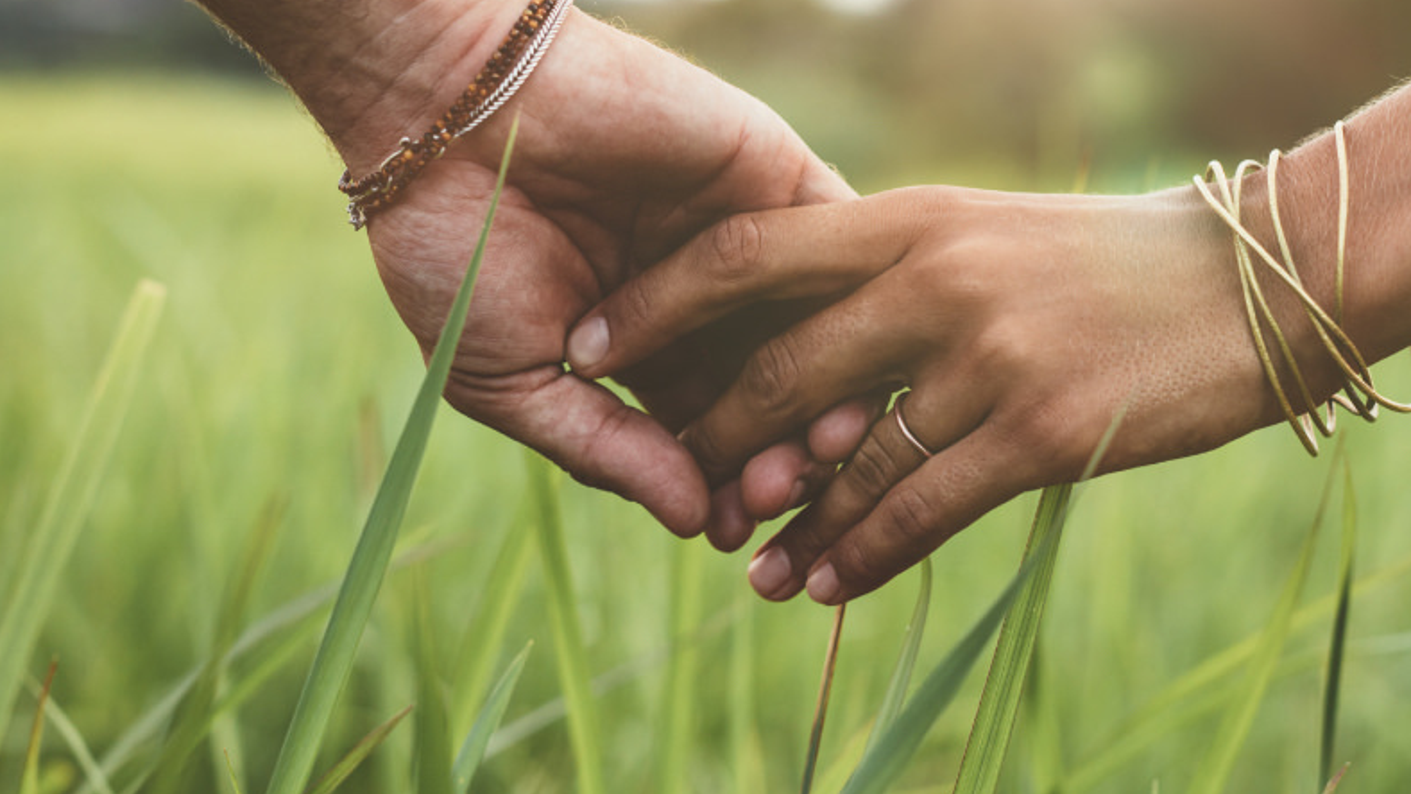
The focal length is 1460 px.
distance from the brown beaded bracelet near (466, 104) to the wrapped cord bracelet near (1318, 316)? Round it. It comes to 7 inches.
